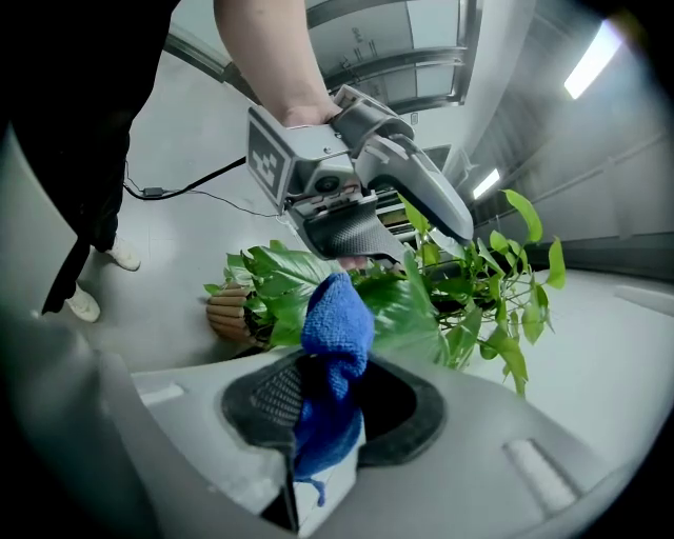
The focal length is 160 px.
- Could you estimate how far the spot at pixel (226, 184) is from the camera?
(a) 61 inches
(b) 19 inches
(c) 28 inches
(d) 41 inches
- (d)
- I want to know how far the tan ribbed pot at (225, 313) is from the camera.
(a) 16 inches
(b) 5 inches
(c) 29 inches
(d) 9 inches
- (c)
- Where along the depth axis is the spot at pixel (482, 232), counting from the camera?
(a) 109 inches
(b) 35 inches
(c) 20 inches
(d) 62 inches
- (a)
- Can you tell if the spot at pixel (324, 302) is more than 5 inches away from the camera?
(a) No
(b) Yes
- (a)
- Depth estimate for the spot at pixel (316, 123), please.
(a) 2 inches
(b) 1 inch
(c) 4 inches
(d) 7 inches
- (c)
- Report the depth value at the spot at pixel (280, 219).
(a) 38 inches
(b) 106 inches
(c) 177 inches
(d) 64 inches
- (d)
